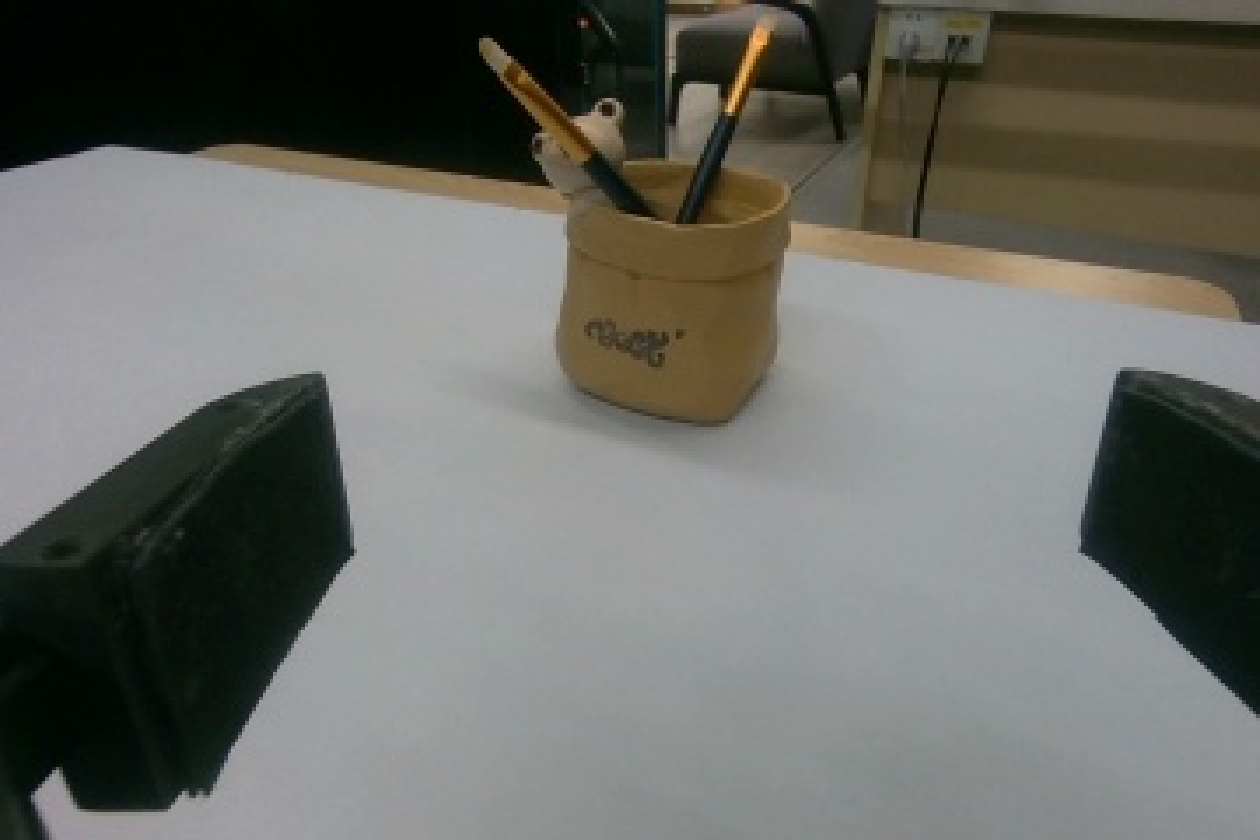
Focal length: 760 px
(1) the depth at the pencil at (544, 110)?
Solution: Roughly 21.8 centimetres from the viewpoint.
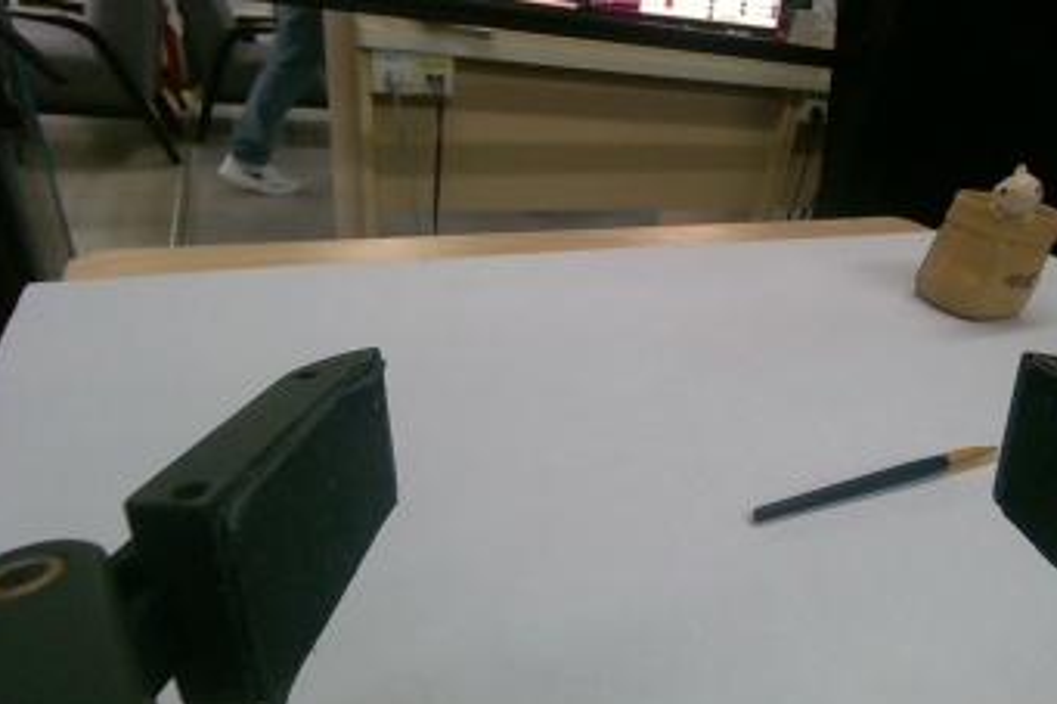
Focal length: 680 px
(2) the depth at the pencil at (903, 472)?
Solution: Roughly 29.1 centimetres from the viewpoint.
